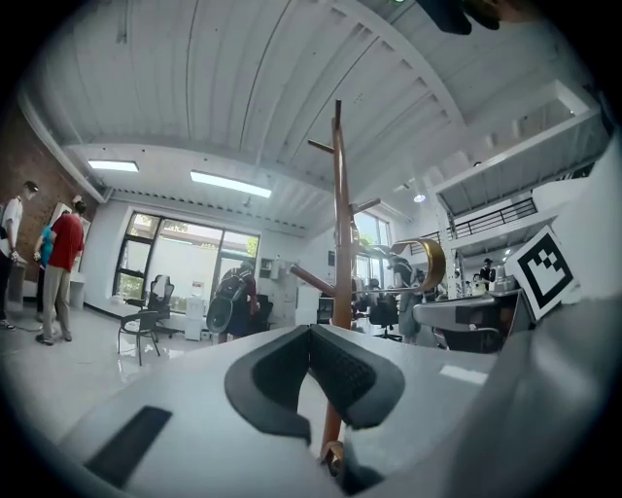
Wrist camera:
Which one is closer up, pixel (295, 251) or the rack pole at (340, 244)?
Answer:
rack pole at (340, 244)
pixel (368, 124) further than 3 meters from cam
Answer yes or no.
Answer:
No.
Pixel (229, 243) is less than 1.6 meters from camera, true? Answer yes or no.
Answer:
No.
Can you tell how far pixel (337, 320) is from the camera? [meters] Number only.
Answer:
0.25
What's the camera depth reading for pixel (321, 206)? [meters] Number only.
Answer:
3.05
